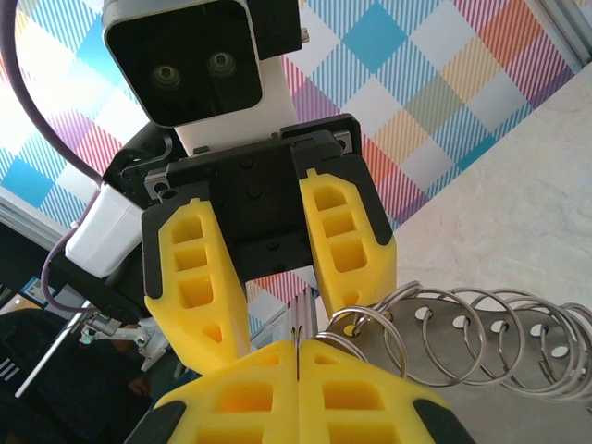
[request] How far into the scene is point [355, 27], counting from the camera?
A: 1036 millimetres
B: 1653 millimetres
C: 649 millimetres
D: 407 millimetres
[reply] C
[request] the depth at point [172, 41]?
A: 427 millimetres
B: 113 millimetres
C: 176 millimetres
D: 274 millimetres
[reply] B
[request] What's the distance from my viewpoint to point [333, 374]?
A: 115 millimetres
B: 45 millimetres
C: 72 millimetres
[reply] C
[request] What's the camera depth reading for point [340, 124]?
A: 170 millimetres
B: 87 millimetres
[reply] A
